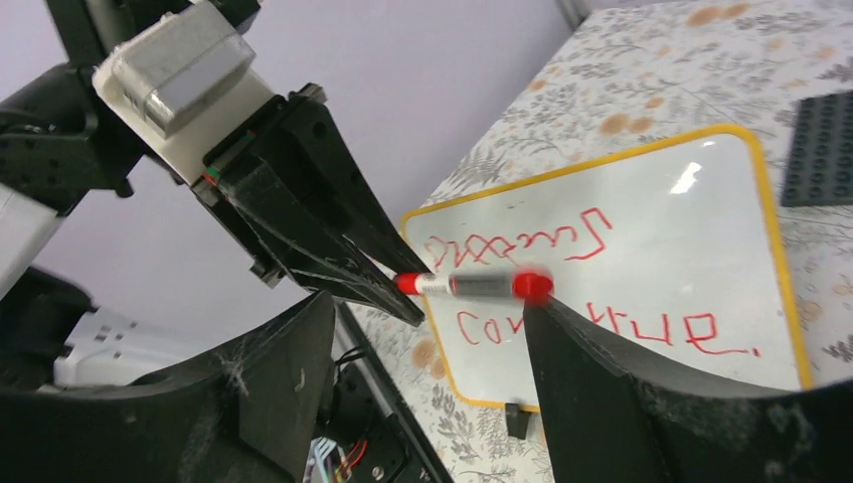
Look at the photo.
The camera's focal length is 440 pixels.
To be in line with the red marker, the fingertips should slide 0.8 centimetres to the right.
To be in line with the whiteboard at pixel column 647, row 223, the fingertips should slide 15.0 centimetres to the right.
